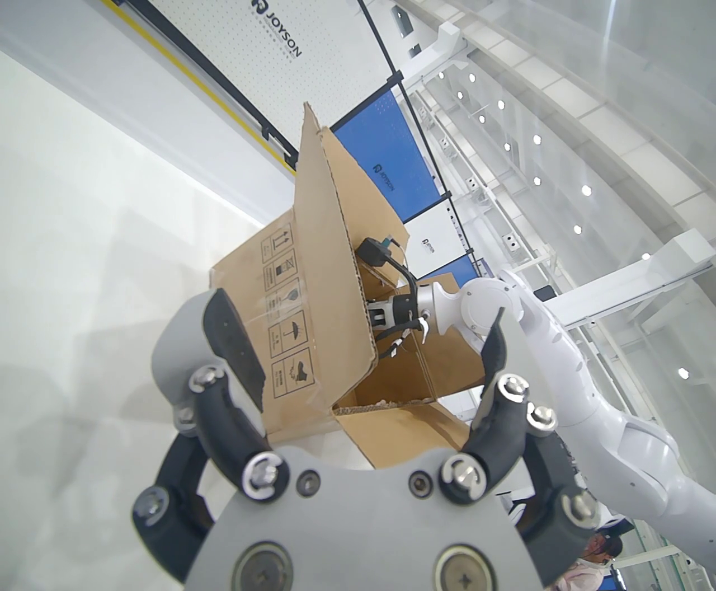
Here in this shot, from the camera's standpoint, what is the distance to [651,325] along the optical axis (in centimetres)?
500.4

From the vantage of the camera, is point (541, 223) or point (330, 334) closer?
point (330, 334)

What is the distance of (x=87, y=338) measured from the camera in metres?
0.222

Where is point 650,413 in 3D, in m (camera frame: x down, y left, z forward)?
(2.353, -5.660, 4.814)

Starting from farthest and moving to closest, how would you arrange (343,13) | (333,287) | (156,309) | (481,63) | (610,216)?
(481,63) > (610,216) > (343,13) > (156,309) > (333,287)

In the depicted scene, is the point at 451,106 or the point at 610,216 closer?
the point at 610,216

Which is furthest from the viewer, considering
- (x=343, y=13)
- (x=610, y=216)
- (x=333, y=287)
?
(x=610, y=216)

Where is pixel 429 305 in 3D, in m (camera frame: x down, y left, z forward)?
(0.014, -0.091, 0.379)

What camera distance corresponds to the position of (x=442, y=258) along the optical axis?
425.4 centimetres

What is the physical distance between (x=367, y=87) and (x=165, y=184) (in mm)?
2261

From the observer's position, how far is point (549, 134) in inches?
202.58

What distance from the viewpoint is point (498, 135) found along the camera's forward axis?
646.6 cm

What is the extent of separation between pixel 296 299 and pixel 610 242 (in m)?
6.613

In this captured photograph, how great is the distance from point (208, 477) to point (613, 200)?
653.9 centimetres

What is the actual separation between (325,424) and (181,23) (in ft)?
8.020

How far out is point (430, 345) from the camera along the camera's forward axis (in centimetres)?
49.3

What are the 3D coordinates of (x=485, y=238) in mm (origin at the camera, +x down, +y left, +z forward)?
(-1397, -2947, 6552)

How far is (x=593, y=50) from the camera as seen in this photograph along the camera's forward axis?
3.770 metres

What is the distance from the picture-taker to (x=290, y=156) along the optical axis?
2.410m

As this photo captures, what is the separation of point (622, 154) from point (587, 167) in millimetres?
729

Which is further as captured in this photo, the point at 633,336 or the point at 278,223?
the point at 633,336

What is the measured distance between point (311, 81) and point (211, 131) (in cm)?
87.4

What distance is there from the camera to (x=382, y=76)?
79.01 inches
